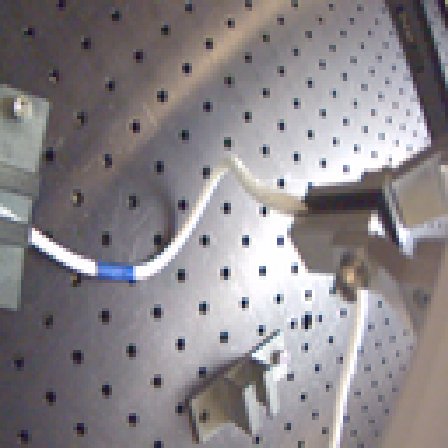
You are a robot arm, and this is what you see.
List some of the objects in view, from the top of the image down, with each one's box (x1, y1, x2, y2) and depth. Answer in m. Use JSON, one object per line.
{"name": "gray metal plate", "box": [0, 0, 427, 448], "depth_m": 0.221}
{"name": "gray metal bracket", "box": [0, 84, 49, 312], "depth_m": 0.167}
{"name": "gray metal bracket", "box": [189, 332, 287, 444], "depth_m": 0.249}

